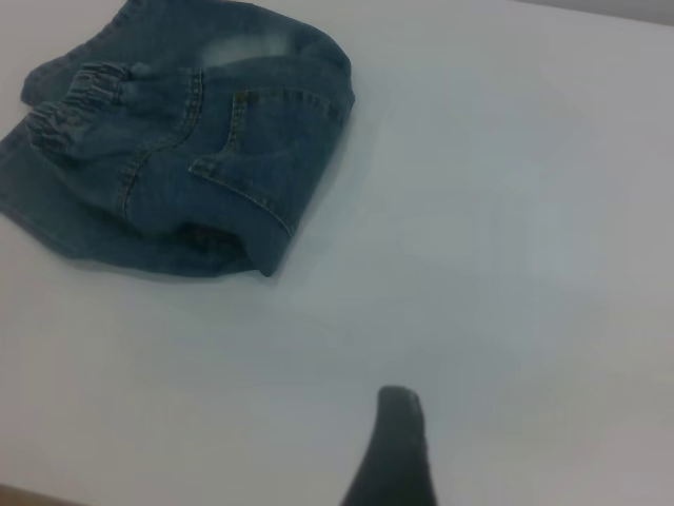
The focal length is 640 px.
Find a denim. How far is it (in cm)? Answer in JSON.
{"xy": [172, 150], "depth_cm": 51.5}
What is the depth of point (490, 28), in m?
0.644
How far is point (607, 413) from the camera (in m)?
0.427
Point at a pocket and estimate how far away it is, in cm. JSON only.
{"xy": [284, 129], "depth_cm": 52.3}
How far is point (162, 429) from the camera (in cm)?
42.0
